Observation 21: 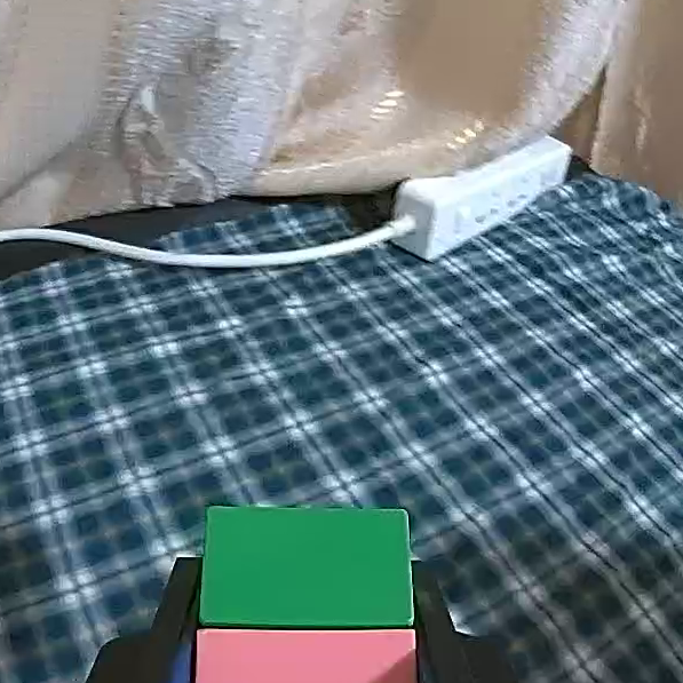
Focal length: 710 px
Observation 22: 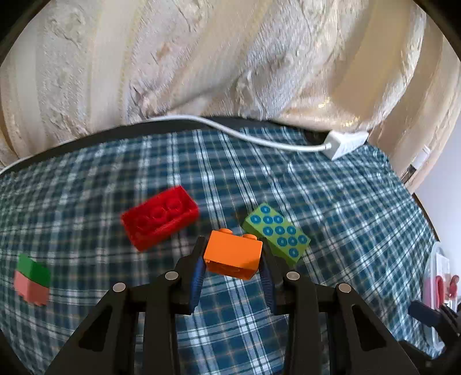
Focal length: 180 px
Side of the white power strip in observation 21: right.
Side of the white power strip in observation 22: right.
